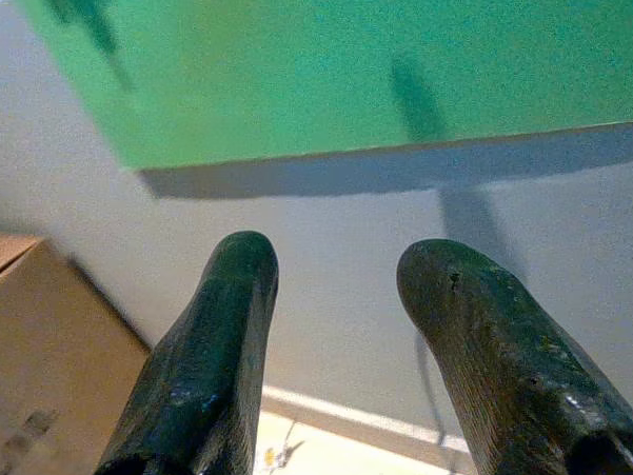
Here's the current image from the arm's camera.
Q1. what is distance of pixel 233,277 to the camera
A rough figure will do.
A1. Approximately 3 inches.

Q2. Depth estimate for pixel 360,77, please. A rough figure will do.
A2. It's roughly 10 inches from the lens.

Q3. Distance from camera: which is greater, pixel 192,134 or pixel 368,408?
A3. Pixel 368,408 is more distant.

Q4. 1 inch: is pixel 491,439 farther than that from the camera? Reply YES or NO.
A4. YES

